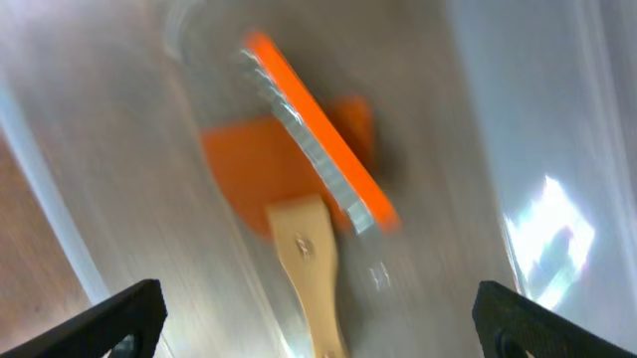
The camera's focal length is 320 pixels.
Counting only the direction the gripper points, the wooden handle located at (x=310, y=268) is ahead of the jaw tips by 8.1 centimetres.
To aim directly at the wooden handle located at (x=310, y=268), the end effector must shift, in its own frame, down.
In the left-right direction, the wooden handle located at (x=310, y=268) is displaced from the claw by 0.4 centimetres left.
